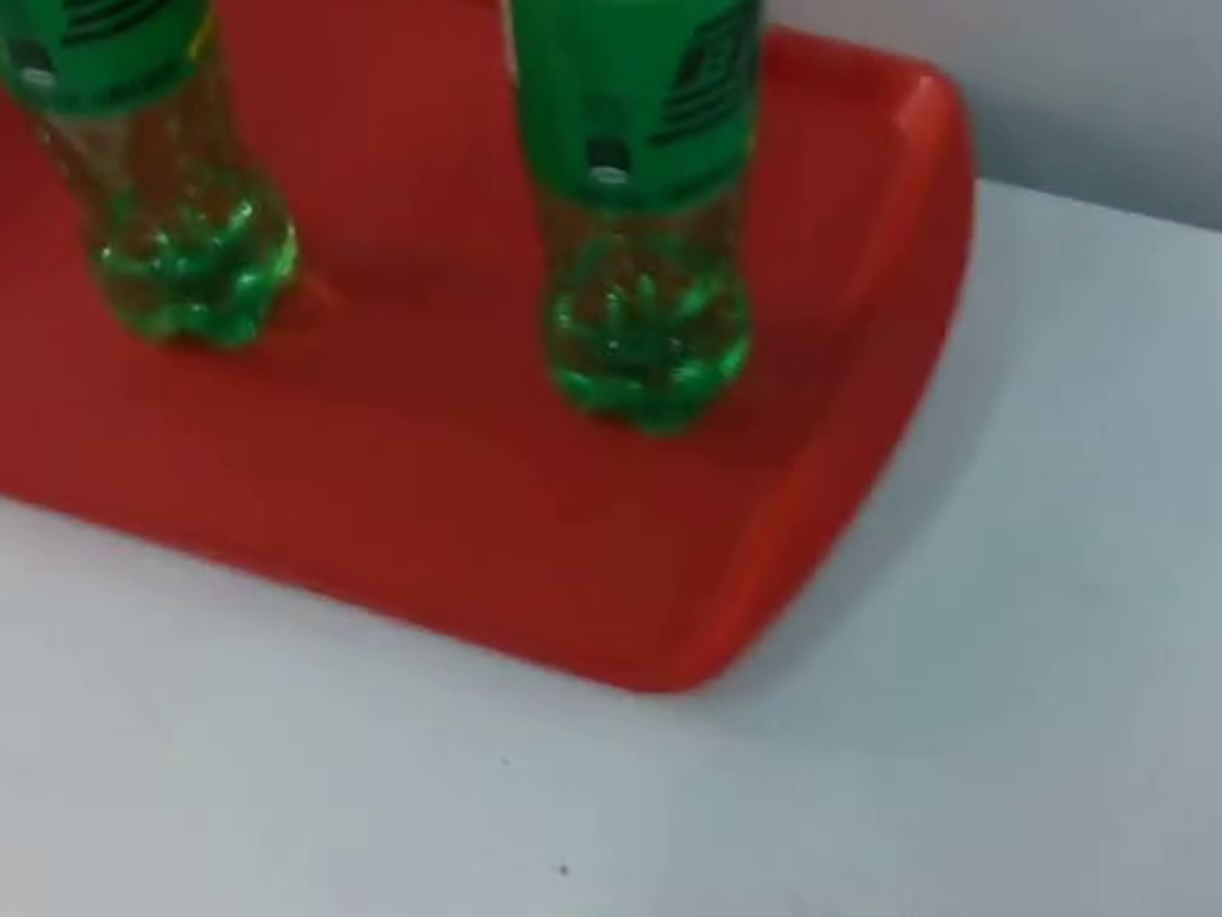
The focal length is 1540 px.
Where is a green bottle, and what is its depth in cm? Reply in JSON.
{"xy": [97, 41], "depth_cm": 38.5}
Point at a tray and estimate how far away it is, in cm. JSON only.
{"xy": [384, 461], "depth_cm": 46.2}
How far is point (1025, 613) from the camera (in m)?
0.43
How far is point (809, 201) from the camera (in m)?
0.51
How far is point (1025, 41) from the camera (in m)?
0.50
